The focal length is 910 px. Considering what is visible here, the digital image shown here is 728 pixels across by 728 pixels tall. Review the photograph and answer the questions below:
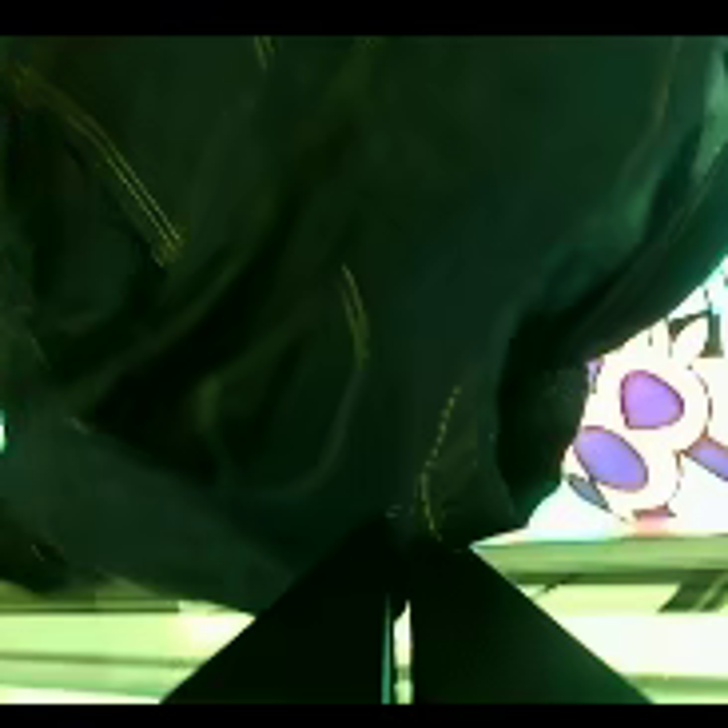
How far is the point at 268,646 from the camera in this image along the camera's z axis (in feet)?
0.355

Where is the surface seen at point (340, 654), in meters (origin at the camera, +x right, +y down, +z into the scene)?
(-0.003, 0.035, 0.107)

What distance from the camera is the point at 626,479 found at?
15.36 inches

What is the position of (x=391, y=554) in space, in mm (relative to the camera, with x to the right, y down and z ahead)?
(4, 30, 141)

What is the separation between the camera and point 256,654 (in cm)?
10.6

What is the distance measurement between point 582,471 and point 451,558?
27.4cm

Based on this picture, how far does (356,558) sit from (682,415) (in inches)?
10.62

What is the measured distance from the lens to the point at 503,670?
10.4 centimetres

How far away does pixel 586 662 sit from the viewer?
10.7 centimetres

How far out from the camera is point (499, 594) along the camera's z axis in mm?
125

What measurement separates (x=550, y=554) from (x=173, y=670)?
0.821 feet

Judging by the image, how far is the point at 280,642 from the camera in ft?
0.358

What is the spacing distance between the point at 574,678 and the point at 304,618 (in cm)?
3.4

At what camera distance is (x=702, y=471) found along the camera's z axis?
376mm

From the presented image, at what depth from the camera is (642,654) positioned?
0.397 meters

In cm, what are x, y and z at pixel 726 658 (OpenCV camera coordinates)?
(14.7, 12.1, 37.9)

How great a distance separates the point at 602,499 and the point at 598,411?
39mm
